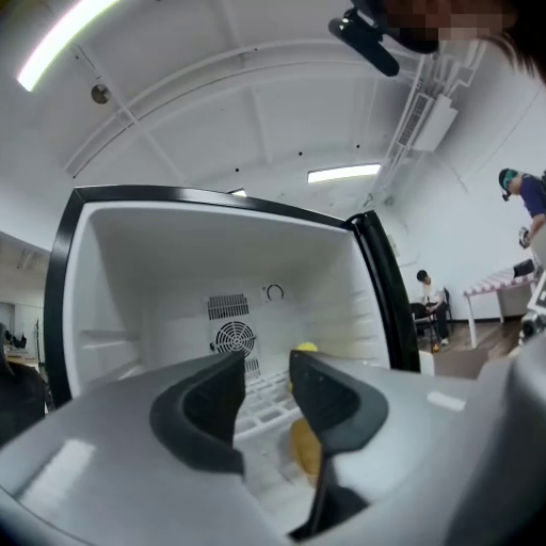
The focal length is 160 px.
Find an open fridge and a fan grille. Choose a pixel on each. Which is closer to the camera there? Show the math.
Open fridge: pixel (149, 279), depth ~ 25.1 cm
Fan grille: pixel (231, 339), depth ~ 32.0 cm
Compare the depths: 25.1 < 32.0
Answer: open fridge
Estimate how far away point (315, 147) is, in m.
2.21
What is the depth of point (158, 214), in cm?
13.9
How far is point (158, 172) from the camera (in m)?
2.02
